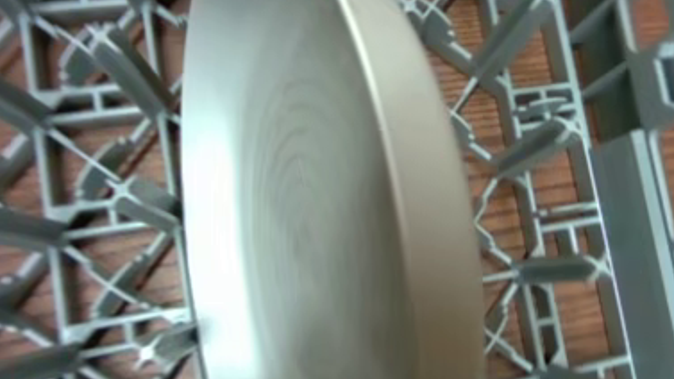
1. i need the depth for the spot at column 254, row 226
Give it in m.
0.218 metres.
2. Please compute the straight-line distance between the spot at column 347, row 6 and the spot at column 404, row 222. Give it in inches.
1.4 inches.
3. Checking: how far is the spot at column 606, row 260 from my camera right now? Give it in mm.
270 millimetres.
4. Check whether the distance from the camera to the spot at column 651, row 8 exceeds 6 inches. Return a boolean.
True
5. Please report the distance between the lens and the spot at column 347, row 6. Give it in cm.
9.4 centimetres.
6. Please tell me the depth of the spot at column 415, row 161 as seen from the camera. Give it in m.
0.087 metres.
